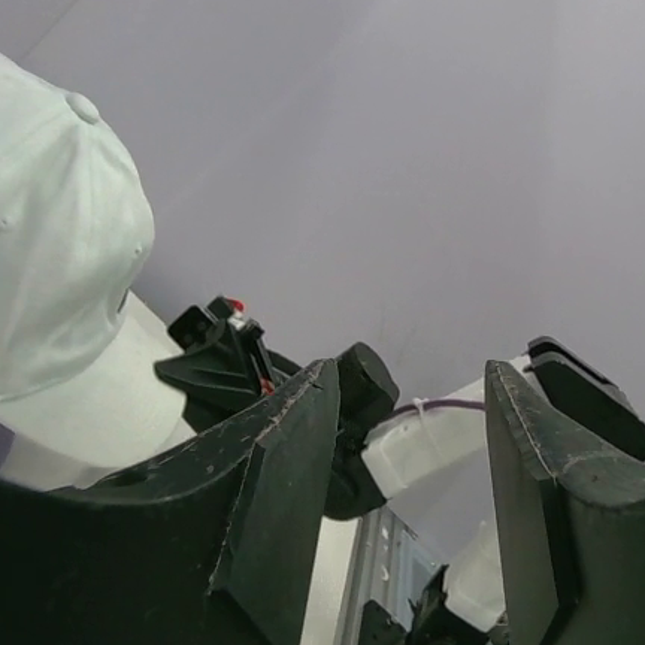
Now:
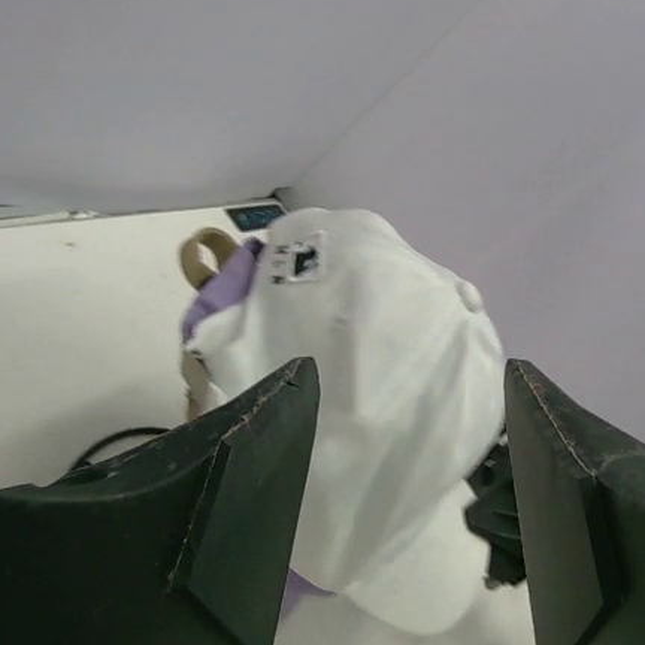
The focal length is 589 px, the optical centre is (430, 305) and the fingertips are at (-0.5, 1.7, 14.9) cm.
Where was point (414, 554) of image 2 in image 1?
[77, 386]
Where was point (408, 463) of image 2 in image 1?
[22, 256]
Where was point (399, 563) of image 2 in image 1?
[59, 392]
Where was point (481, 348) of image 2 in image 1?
[104, 159]
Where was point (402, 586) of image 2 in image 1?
[67, 414]
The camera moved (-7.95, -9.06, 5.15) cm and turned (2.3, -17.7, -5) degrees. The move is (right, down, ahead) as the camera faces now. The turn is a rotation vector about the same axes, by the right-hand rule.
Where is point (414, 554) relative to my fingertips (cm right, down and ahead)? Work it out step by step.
In image 1: (77, 386)
Lens distortion: small
Without the rotation = (77, 386) rotated by (-2.3, 17.7, 5) degrees = (284, 379)
Disparity in y = 379 - 554 = -175 px
Pixels from centre = 379 - 305 = 74 px
Depth = (focal length * move down - pixels from centre * move ahead) / disparity = (589 * (-9.06) - 74 * 5.15) / (-175) = (-5336.34 - 381.1) / (-175) = -5717.44 / (-175) = 32.7 cm
Right of the camera = (x - centre x) * depth / focal length = (414 - 430) * 32.7 / 589 = -0.9 cm
Down from the camera = (y - centre y) * depth / focal length = (554 - 305) * 32.7 / 589 = 13.8 cm
From the fingertips = (right, down, depth) - fingertips = (-0.9, 13.8, 32.7) - (-0.5, 1.7, 14.9) = (-0.4, 12.1, 17.8) cm
If I closed now, would that point be between the fingertips? no
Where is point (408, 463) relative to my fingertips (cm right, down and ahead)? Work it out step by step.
In image 1: (22, 256)
Lens distortion: small
Without the rotation = (22, 256) rotated by (-2.3, 17.7, 5) degrees = (254, 262)
Disparity in y = 262 - 463 = -201 px
Pixels from centre = 262 - 305 = -43 px
Depth = (focal length * move down - pixels from centre * move ahead) / disparity = (589 * (-9.06) - (-43) * 5.15) / (-201) = (-5336.34 - (-221.45)) / (-201) = -5114.89 / (-201) = 25.4 cm
Right of the camera = (x - centre x) * depth / focal length = (408 - 430) * 25.4 / 589 = -0.9 cm
Down from the camera = (y - centre y) * depth / focal length = (463 - 305) * 25.4 / 589 = 6.8 cm
From the fingertips = (right, down, depth) - fingertips = (-0.9, 6.8, 25.4) - (-0.5, 1.7, 14.9) = (-0.4, 5.1, 10.5) cm
If I closed now, would that point be between the fingertips? no
